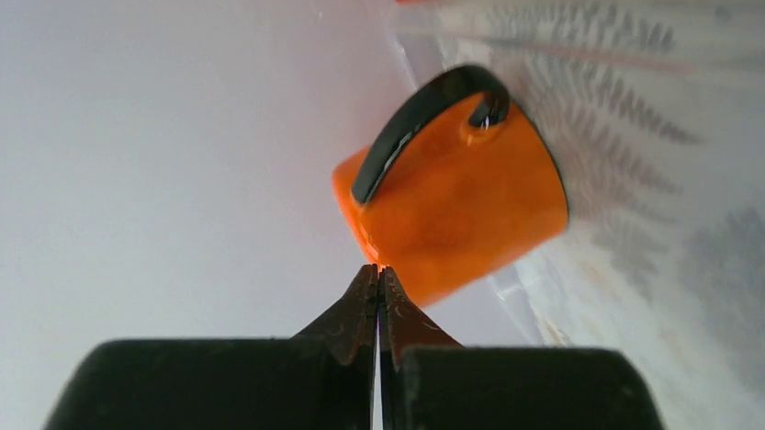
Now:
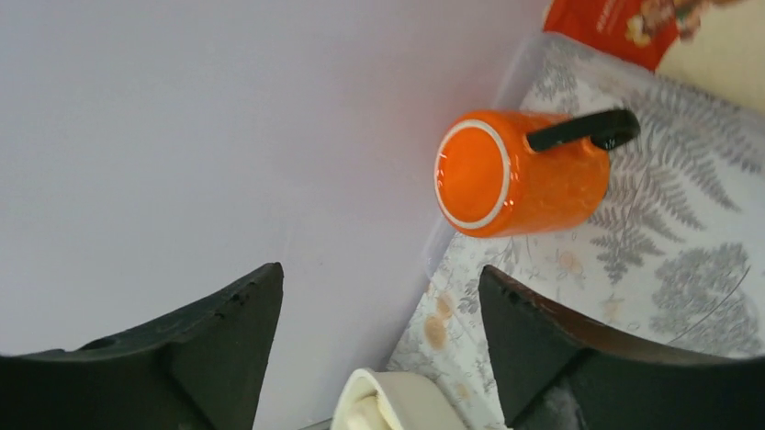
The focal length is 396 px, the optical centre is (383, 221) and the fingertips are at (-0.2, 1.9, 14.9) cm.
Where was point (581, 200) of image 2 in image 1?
[519, 206]
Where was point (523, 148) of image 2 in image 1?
[354, 208]
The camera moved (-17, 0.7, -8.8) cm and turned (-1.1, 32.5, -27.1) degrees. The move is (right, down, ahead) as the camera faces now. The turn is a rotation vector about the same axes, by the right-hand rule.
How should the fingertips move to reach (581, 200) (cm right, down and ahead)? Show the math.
Same point in image 1: (519, 206)
Lens distortion: small
Corrected for the turn = (519, 206) rotated by (1.1, -32.5, 27.1) degrees = (290, 208)
Shift in x = 290 - 581 = -291 px
Pixels from centre = 290 - 383 = -93 px
Depth = (focal length * move right - pixels from centre * move ahead) / shift = (396 * (-17) - (-93) * (-8.8)) / (-291) = (-6732 - 818.4) / (-291) = -7550.4 / (-291) = 25.9 cm
Right of the camera = (x - centre x) * depth / focal length = (581 - 383) * 25.9 / 396 = 12.9 cm
Down from the camera = (y - centre y) * depth / focal length = (200 - 221) * 25.9 / 396 = -1.4 cm
From the fingertips = (right, down, depth) - fingertips = (12.9, -1.4, 25.9) - (-0.2, 1.9, 14.9) = (13.1, -3.3, 11.0) cm
If I closed now, would that point be between the fingertips? no
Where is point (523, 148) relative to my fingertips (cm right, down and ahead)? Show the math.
Same point in image 1: (354, 208)
Lens distortion: small
Corrected for the turn = (354, 208) rotated by (1.1, -32.5, 27.1) degrees = (113, 120)
Shift in x = 113 - 523 = -410 px
Pixels from centre = 113 - 383 = -270 px
Depth = (focal length * move right - pixels from centre * move ahead) / shift = (396 * (-17) - (-270) * (-8.8)) / (-410) = (-6732 - 2376) / (-410) = -9108 / (-410) = 22.2 cm
Right of the camera = (x - centre x) * depth / focal length = (523 - 383) * 22.2 / 396 = 7.8 cm
Down from the camera = (y - centre y) * depth / focal length = (148 - 221) * 22.2 / 396 = -4.1 cm
From the fingertips = (right, down, depth) - fingertips = (7.8, -4.1, 22.2) - (-0.2, 1.9, 14.9) = (8.0, -6.0, 7.3) cm
If I closed now, would that point be between the fingertips? no
